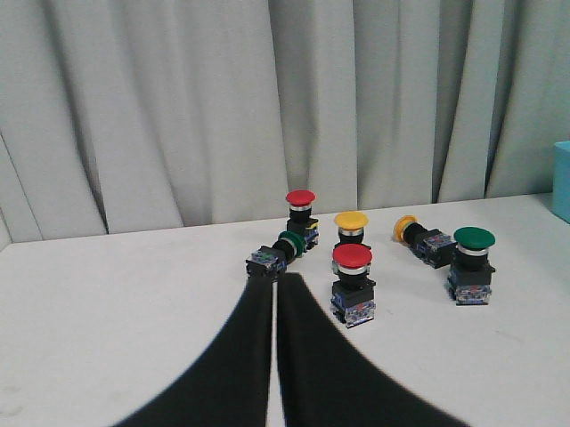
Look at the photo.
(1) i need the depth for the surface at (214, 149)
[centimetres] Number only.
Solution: 62.3
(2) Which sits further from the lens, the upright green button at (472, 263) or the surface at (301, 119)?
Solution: surface at (301, 119)
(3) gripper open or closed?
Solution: Looks closed, but it's blurry
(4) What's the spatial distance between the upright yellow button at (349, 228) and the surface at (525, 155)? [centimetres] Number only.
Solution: 36.1
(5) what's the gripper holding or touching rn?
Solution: Nothing visible
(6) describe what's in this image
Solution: Six push buttons with red, yellow and green caps, some upright and some toppled, sit on a white table in front of a pale curtain, with a light blue object at the right edge and a blurry dark gripper in the foreground.
